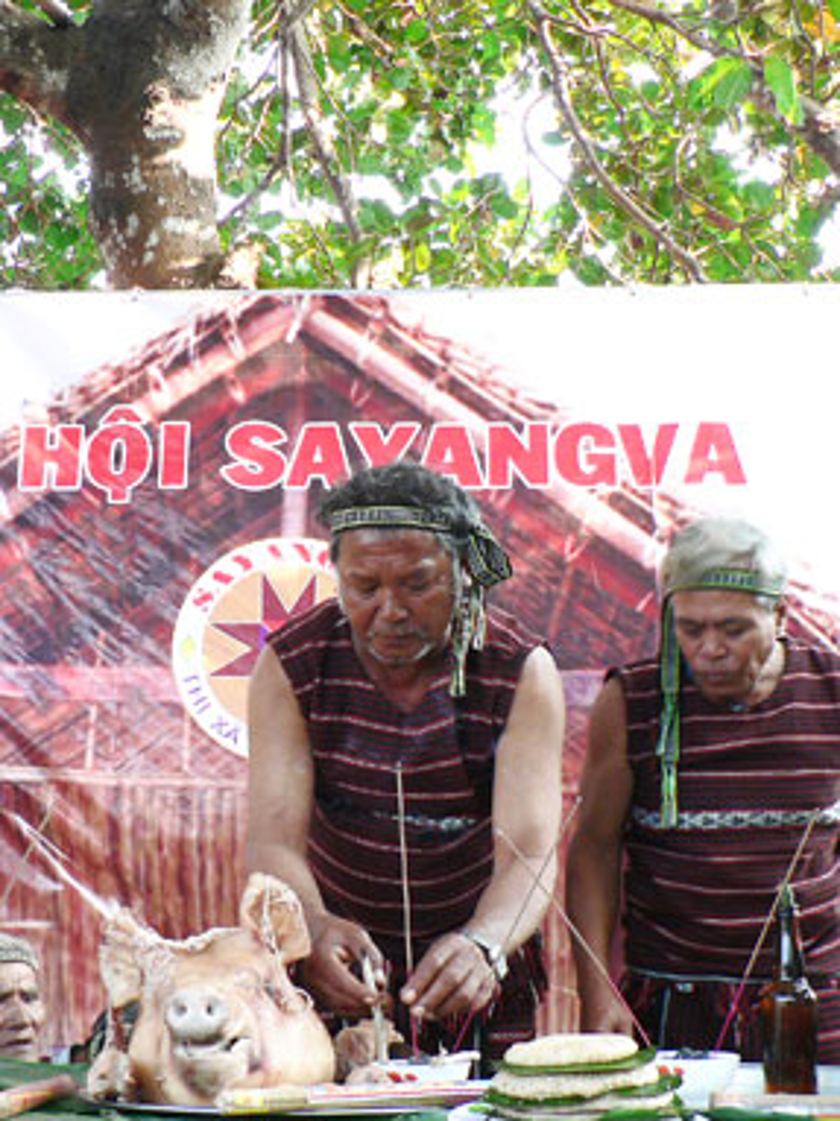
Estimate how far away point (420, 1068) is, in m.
2.061
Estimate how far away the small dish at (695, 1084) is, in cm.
201.0
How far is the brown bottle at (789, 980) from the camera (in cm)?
198.2
